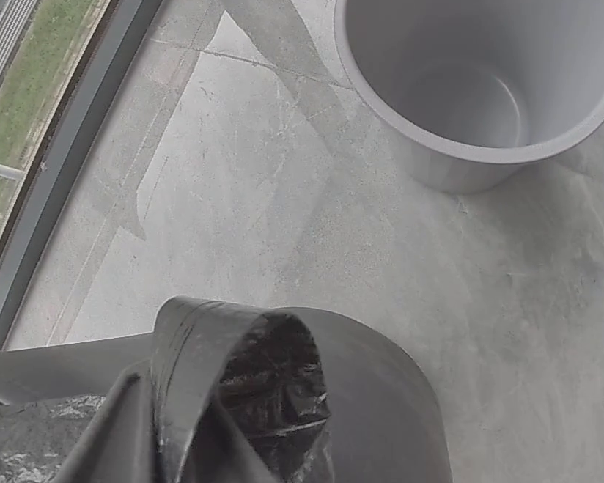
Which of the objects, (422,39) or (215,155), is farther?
(215,155)

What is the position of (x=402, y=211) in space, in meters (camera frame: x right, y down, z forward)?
(0.126, -0.035, 0.493)

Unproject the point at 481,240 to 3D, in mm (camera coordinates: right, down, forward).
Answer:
(217, 4, 470)

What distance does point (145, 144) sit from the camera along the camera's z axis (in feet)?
1.941

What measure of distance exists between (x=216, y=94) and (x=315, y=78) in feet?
0.523

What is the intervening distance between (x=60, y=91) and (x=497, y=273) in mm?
747

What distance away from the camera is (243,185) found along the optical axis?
544mm

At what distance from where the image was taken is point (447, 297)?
0.476 m

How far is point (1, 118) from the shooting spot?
1.547ft

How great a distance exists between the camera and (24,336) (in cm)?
62.7

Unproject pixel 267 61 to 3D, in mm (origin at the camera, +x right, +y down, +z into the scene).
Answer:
(-40, -273, 548)

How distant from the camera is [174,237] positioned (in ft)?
1.844

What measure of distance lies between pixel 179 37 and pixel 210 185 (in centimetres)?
29.0

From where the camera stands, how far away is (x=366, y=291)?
19.49 inches

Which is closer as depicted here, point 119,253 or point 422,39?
point 422,39

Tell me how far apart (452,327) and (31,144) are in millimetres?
728

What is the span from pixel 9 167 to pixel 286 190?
0.499 m

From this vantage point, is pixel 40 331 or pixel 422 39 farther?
pixel 40 331

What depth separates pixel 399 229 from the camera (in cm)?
49.2

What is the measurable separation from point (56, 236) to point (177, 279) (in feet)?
0.956

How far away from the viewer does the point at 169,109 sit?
58.4 cm
